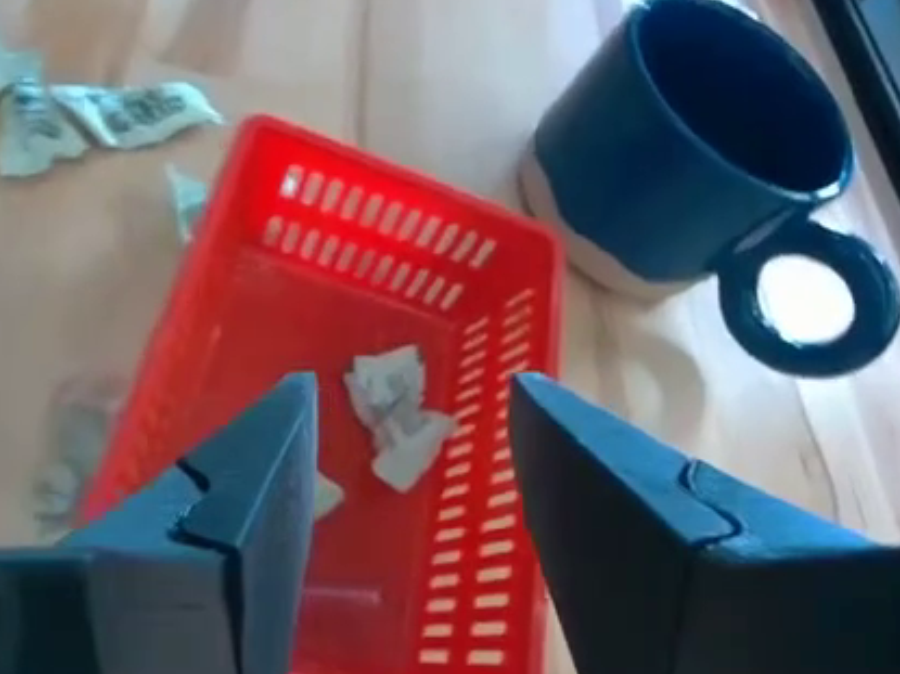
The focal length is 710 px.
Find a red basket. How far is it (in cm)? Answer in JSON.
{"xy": [354, 261], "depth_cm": 25.6}
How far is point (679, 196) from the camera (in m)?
0.257
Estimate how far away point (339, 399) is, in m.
0.241
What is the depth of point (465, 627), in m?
0.193
